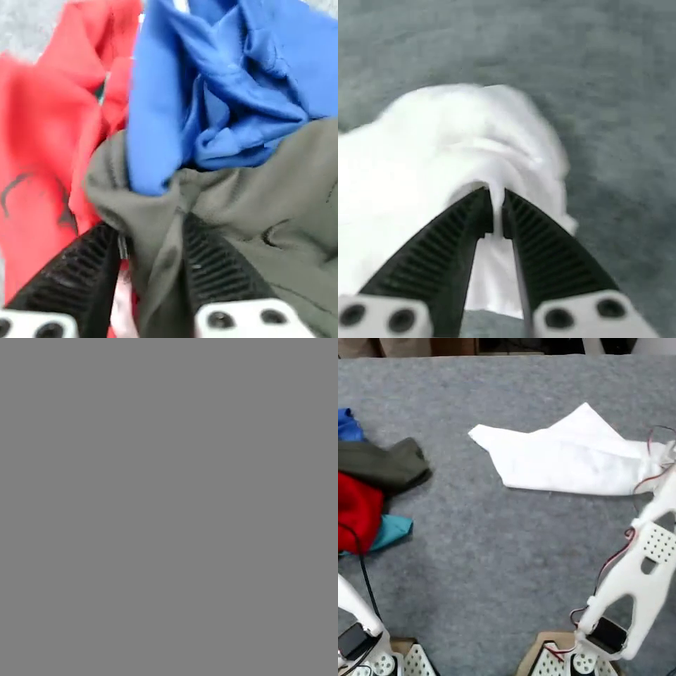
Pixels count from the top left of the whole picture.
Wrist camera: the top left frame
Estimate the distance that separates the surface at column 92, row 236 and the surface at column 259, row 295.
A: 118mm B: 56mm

B

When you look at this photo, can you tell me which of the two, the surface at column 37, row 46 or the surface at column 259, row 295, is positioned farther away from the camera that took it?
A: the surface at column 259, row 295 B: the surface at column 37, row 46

B

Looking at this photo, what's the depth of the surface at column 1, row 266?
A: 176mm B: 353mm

A

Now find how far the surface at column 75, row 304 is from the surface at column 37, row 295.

11mm

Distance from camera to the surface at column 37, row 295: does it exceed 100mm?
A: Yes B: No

B

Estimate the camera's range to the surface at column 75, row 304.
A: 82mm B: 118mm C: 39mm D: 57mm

A

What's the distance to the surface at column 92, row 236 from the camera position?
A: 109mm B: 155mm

A

